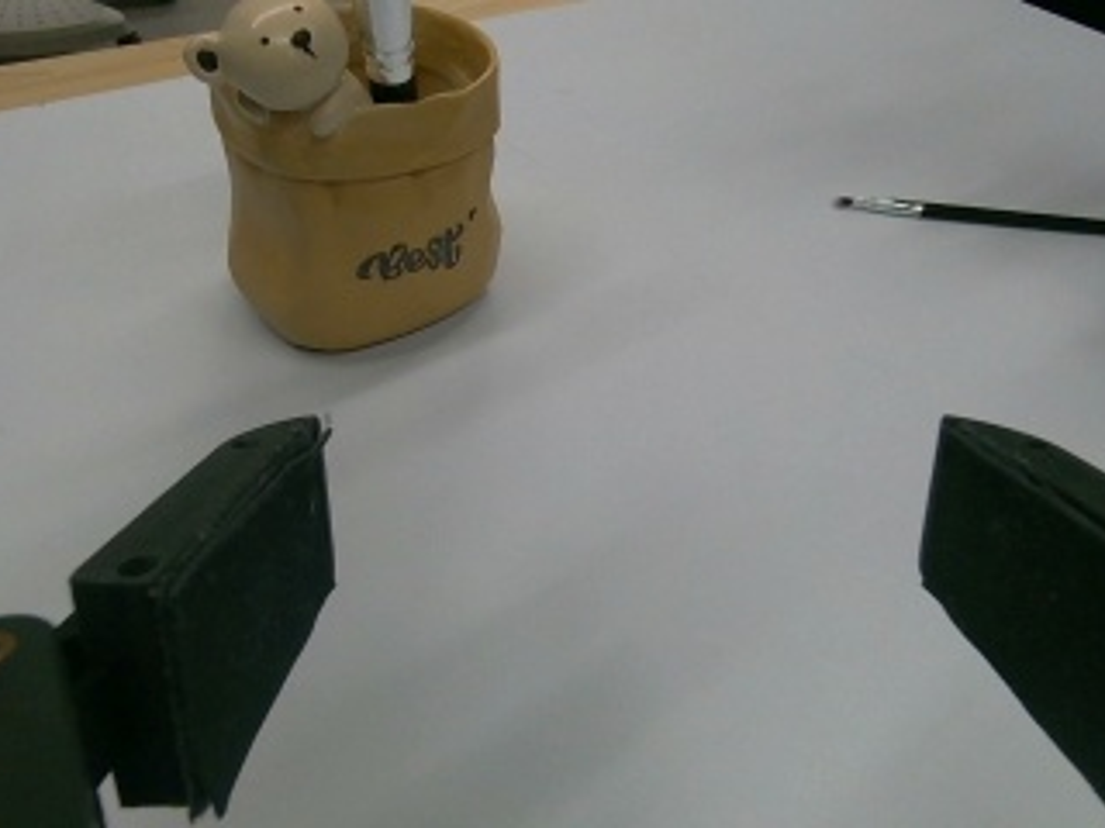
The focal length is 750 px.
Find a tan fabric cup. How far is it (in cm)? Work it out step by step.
Location: (364, 222)
Opposite edges: (232, 195), (493, 167)
Size in pixels = sqrt((493 - 232)^2 + (195 - 167)^2) = 262 px
True size: about 7.4 cm
Distance from the camera = focal length * true size / size in pixels = 750 * 7.4 / 262 = 21.2 cm
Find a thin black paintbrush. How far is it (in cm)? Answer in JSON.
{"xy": [902, 208], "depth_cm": 31.8}
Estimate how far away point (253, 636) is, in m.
0.076
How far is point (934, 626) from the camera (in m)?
0.188
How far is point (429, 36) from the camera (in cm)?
22.7
